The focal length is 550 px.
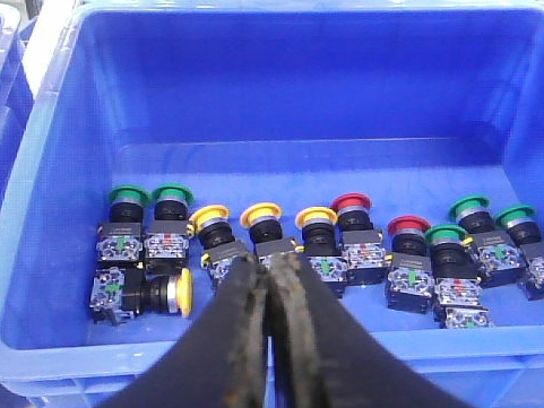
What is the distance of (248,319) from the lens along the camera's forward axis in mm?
91

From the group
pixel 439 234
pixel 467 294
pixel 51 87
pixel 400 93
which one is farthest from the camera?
pixel 400 93

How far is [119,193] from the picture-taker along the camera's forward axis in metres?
0.494

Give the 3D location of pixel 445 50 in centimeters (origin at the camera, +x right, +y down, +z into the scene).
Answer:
(16.1, -14.4, 51.2)

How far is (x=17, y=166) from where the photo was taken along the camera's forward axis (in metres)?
0.339

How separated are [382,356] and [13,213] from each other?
29.0cm

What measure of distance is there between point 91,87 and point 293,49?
181 millimetres

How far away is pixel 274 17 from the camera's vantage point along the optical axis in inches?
18.51

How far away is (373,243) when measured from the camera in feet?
1.566

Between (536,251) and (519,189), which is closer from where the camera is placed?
(536,251)

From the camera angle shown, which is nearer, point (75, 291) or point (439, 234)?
point (75, 291)

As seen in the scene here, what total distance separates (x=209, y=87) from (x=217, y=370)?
0.472m

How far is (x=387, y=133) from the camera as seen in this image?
1.942ft

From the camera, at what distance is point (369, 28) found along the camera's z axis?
1.595 ft

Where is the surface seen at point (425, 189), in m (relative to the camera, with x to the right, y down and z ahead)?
(0.153, -0.015, 0.556)

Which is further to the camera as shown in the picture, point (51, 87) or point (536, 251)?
point (536, 251)

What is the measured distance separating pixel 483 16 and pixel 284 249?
0.888 feet

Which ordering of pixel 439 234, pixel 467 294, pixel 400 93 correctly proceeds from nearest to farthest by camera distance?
pixel 467 294, pixel 439 234, pixel 400 93

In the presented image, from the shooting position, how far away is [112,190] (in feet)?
1.612

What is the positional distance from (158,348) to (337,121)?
0.359 m

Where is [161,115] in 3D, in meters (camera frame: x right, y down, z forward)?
(-0.110, -0.088, 0.546)

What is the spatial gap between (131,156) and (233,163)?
10.4 cm

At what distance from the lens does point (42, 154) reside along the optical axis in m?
0.349
